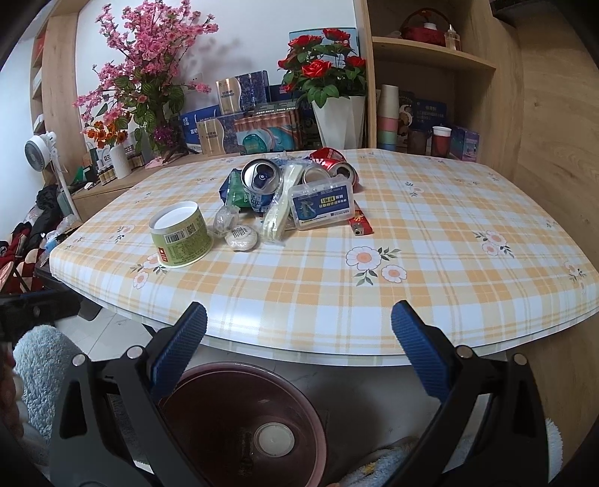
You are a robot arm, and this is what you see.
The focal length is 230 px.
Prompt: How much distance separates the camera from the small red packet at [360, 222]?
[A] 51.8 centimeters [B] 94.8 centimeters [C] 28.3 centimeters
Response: C

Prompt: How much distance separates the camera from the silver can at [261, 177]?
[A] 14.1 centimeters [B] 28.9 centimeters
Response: B

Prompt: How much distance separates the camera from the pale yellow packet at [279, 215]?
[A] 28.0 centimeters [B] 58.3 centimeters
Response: A

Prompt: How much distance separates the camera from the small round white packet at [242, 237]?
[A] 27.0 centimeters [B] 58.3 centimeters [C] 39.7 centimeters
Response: A

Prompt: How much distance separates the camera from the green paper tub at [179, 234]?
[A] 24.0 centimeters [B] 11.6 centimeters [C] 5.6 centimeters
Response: A

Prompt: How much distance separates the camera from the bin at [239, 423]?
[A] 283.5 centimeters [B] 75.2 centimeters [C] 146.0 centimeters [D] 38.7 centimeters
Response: D

